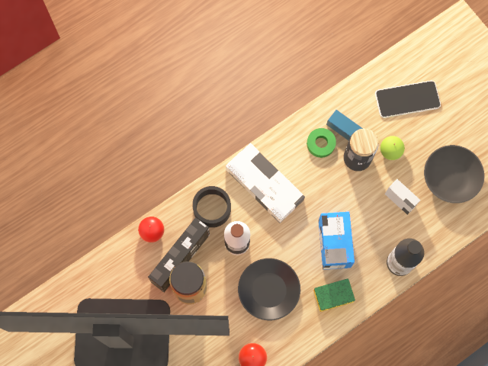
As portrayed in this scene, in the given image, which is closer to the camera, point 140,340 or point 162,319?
point 162,319

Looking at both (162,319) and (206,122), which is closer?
(162,319)

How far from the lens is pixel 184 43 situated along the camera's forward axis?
308.9 centimetres

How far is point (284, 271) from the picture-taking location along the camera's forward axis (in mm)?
2210

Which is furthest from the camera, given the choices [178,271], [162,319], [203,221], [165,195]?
[165,195]

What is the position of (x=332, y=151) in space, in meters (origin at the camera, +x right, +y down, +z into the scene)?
(0.221, -0.079, 2.295)

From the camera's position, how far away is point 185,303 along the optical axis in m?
2.18

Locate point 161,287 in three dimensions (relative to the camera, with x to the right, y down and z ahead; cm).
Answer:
(-19.0, 23.9, 212.5)

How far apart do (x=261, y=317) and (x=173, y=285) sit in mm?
242

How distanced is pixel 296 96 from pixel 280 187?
0.86 metres

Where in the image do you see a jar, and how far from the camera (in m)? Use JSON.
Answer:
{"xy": [361, 149], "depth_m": 2.162}

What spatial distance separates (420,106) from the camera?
2327 mm

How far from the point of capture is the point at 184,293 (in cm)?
206.1

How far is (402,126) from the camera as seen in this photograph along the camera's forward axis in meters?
2.32

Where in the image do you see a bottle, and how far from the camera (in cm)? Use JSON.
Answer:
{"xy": [237, 238], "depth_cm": 211.3}

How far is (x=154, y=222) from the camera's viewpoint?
2197 millimetres

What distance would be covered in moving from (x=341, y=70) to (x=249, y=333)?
3.893 feet

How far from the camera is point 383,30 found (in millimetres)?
3106

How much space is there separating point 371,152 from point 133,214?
1026 mm
